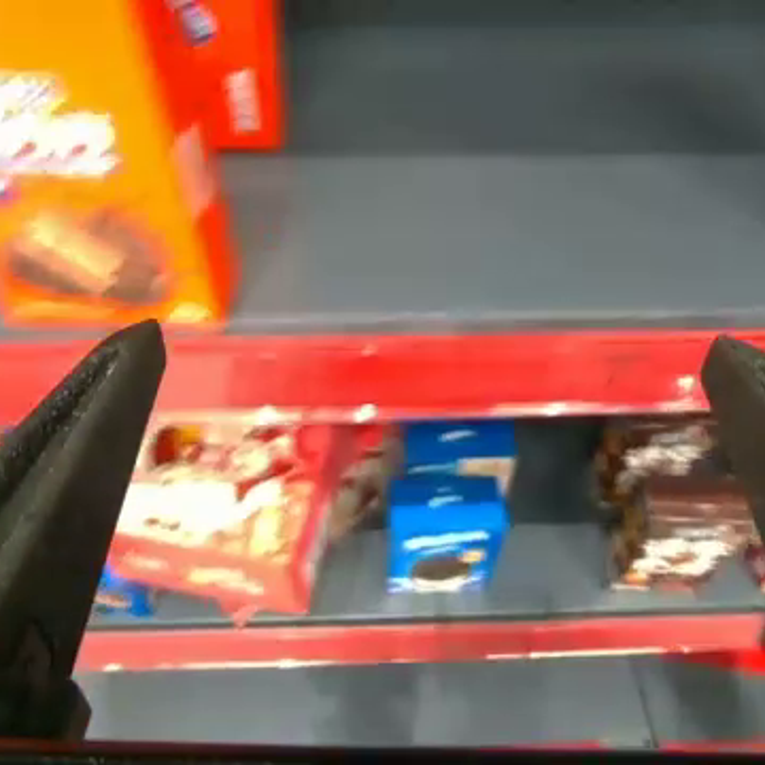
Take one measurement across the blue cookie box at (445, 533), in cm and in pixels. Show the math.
Real size ≈ 9.5 cm
Opposite edges: (389, 533), (504, 533)
Apparent size = 504 - 389 = 115 px
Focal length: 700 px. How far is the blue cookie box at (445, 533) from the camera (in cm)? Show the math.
Depth = focal length * real size / apparent size = 700 * 9.5 / 115 = 57.8 cm
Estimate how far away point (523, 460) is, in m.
0.751
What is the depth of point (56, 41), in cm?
20.2
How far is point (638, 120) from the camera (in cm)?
42.1
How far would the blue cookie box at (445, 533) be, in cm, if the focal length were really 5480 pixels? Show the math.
Depth = focal length * real size / apparent size = 5480 * 9.5 / 115 = 452.7 cm
